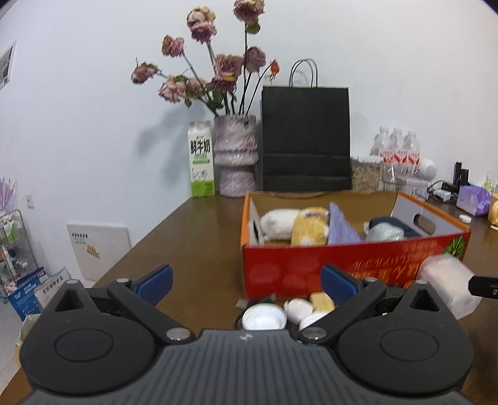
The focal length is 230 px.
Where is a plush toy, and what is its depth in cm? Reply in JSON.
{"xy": [310, 231], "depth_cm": 30.8}
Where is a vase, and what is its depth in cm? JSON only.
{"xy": [236, 142], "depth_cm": 62.4}
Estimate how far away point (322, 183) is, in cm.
63.5
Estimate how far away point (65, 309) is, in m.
0.07
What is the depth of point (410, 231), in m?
0.30
